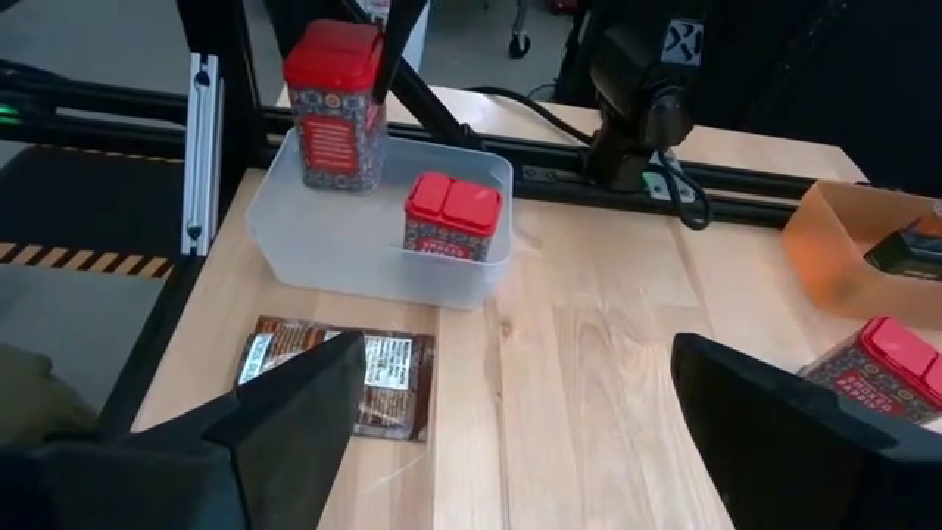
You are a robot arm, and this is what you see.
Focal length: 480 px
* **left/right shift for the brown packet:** left 6 centimetres
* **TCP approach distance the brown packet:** 20 centimetres
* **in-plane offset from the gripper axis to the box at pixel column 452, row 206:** left 3 centimetres / down 2 centimetres
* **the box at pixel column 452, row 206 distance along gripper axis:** 23 centimetres
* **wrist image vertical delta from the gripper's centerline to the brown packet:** down 12 centimetres
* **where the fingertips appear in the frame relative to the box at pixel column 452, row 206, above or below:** below
